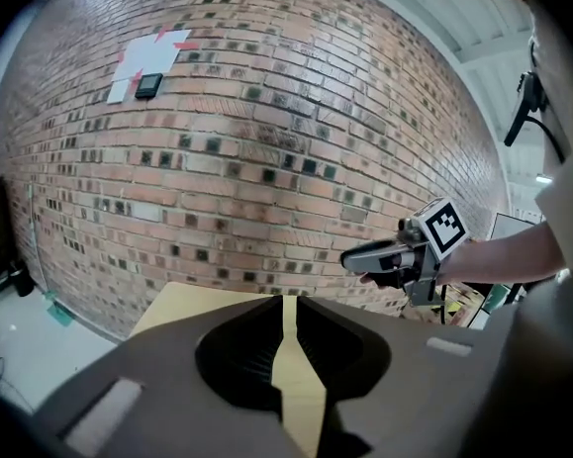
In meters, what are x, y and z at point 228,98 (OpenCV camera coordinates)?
(-0.175, -0.390, 0.342)

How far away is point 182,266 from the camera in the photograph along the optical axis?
47.3 centimetres

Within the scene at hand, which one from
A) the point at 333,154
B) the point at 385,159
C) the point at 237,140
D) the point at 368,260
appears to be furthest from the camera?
the point at 385,159

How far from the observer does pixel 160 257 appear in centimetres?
44.7

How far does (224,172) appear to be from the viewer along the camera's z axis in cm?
41.2

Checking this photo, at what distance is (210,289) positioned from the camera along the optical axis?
0.509 meters

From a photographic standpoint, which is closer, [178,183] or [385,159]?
[178,183]

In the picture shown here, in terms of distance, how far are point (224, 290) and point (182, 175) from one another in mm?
431

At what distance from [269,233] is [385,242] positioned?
1.145 ft

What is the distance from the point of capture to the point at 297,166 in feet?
1.462

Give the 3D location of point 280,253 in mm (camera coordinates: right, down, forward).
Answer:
(-21, 88, 525)

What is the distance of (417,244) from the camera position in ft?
0.541

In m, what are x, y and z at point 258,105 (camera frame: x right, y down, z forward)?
(-0.083, -0.371, 0.367)

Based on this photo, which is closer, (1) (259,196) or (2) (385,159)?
(1) (259,196)

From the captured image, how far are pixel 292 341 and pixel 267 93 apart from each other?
753 mm

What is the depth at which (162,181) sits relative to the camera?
37.9 cm

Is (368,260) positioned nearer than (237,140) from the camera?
Yes

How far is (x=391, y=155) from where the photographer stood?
0.491 m

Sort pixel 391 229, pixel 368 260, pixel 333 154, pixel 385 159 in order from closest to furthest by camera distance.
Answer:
1. pixel 368 260
2. pixel 333 154
3. pixel 385 159
4. pixel 391 229

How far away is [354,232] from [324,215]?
0.160 meters

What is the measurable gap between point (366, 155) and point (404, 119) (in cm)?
29.5

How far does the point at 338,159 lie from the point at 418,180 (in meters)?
0.455

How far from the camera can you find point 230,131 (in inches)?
14.84
